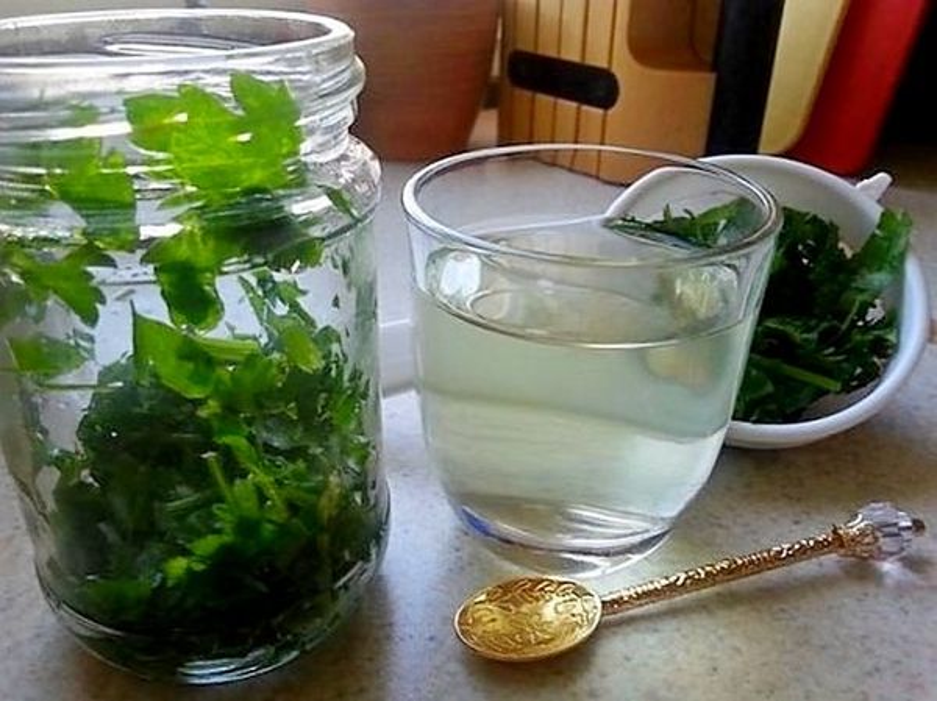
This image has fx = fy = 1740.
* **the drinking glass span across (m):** 0.09
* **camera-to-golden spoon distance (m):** 0.39
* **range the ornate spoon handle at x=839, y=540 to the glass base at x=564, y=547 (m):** 0.07
